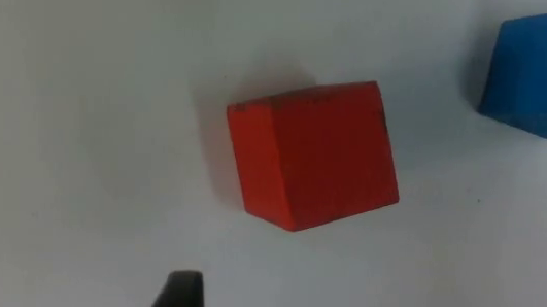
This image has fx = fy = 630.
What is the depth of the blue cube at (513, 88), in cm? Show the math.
Actual size ≈ 5.4 cm
Edges: (513, 21), (513, 126)
Apparent size = 126 - 21 = 105 px
Distance from the camera = focal length * actual size / apparent size = 630 * 5.4 / 105 = 32.4 cm
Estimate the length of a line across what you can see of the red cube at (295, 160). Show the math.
Actual size ≈ 6.5 cm
Edges: (239, 172), (388, 142)
Apparent size = sqrt((388 - 239)^2 + (172 - 142)^2) = 152 px
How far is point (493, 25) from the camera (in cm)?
32.7
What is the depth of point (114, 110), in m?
0.266
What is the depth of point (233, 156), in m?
0.283
